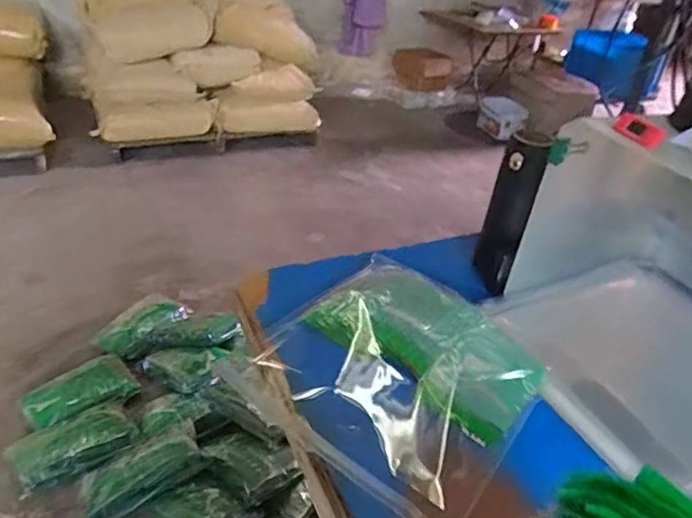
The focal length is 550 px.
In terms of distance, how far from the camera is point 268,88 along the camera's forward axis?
2.535 m

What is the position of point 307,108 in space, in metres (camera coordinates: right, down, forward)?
(-0.188, -0.739, 2.678)

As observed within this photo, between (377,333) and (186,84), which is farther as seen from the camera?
(186,84)

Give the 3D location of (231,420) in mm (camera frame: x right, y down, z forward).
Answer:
(-297, 418, 1413)

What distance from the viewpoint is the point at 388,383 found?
0.642 m

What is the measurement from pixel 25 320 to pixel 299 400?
162.9cm

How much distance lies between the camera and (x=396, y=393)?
63.3 centimetres

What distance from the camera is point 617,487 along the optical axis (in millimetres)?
315

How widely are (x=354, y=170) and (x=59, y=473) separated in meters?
1.788

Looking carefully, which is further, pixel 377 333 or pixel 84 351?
pixel 84 351

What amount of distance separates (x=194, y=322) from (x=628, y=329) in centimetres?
119.1

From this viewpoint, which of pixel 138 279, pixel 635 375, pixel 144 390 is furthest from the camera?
pixel 138 279

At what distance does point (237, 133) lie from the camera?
2.627 m

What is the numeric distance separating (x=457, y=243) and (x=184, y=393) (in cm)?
90.5

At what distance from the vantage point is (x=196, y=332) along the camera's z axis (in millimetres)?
1607

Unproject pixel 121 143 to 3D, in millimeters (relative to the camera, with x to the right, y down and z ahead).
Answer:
(-1038, -533, 2518)

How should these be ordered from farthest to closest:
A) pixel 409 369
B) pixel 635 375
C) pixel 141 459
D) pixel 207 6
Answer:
pixel 207 6 → pixel 141 459 → pixel 635 375 → pixel 409 369

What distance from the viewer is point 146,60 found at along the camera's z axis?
2317 millimetres

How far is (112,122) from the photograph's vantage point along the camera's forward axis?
2.348m

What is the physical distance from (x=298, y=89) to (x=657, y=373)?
208.8 centimetres

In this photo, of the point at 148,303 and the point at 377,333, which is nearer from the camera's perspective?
the point at 377,333

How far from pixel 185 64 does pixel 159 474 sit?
175.2 centimetres

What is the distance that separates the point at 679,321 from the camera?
0.861 m
